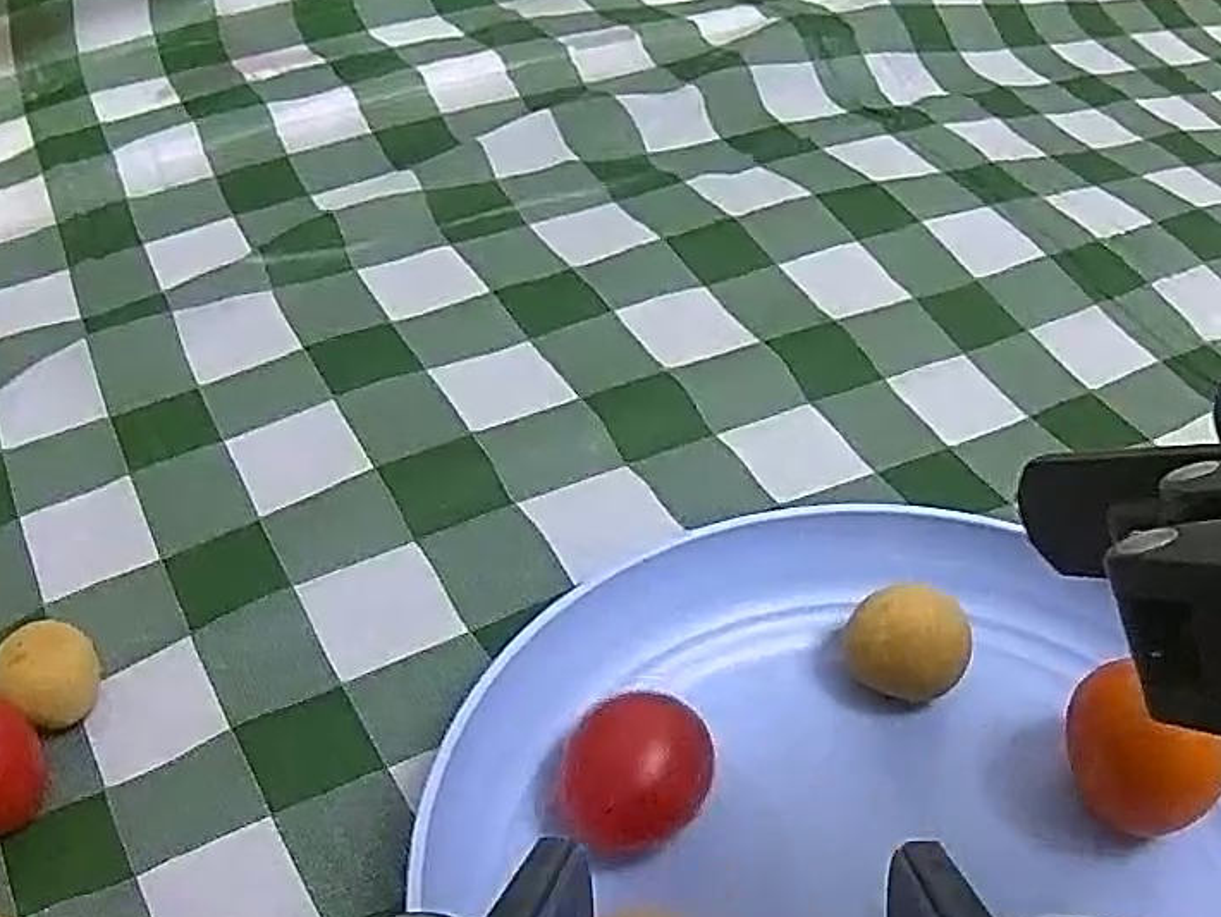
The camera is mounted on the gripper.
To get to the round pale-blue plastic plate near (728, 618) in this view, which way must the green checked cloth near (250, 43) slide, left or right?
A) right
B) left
A
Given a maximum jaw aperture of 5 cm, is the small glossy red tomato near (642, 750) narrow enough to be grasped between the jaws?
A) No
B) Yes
B
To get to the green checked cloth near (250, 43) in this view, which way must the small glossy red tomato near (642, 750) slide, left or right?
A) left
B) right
A
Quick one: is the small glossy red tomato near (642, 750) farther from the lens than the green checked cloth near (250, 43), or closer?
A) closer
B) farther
A
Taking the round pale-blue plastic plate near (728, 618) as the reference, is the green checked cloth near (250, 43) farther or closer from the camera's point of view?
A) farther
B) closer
A
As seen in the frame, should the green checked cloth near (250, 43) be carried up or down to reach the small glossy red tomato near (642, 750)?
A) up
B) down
B
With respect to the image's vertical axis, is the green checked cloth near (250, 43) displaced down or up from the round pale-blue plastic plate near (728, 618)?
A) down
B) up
B
